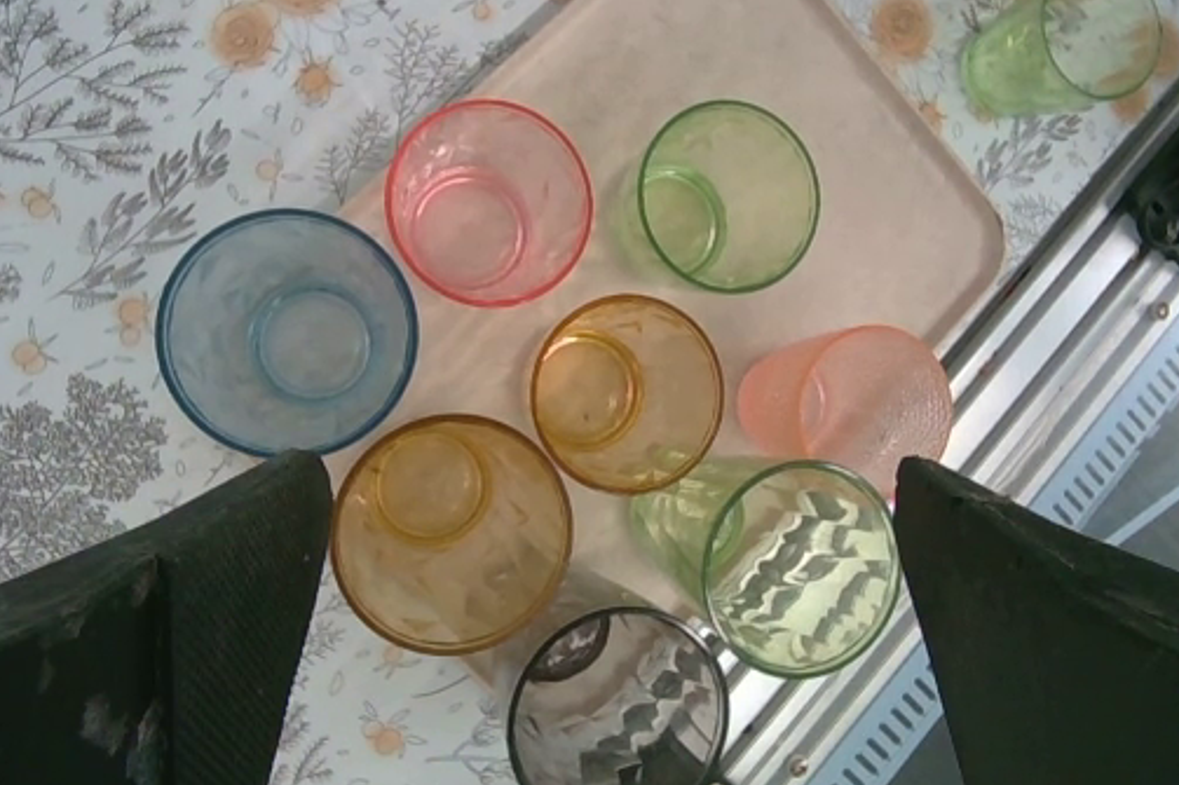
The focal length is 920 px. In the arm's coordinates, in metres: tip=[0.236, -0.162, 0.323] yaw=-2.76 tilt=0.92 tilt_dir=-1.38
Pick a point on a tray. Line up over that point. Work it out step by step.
Tray: pixel (798, 29)
Where the gripper would land: (492, 426)
Offset right in the picture ≈ 0.180 m
Offset up in the picture ≈ 0.208 m
Picture right, in the arm's axes = (cos(yaw), sin(yaw)) = (cos(-2.76), sin(-2.76)) = (-0.928, -0.372)
Picture up, in the arm's axes = (-sin(yaw), cos(yaw)) = (0.372, -0.928)
Move = offset right × picture right + offset up × picture up = 0.180 × (-0.928, -0.372) + 0.208 × (0.372, -0.928) = (-0.090, -0.260) m
Target = tip + move = (0.236, -0.162) + (-0.090, -0.260) = (0.146, -0.422) m
Distance to move = √((-0.090)² + (-0.260)²) = 0.275 m
Lined up already (within 0.02 m)? 0.275 ≥ 0.02, so no
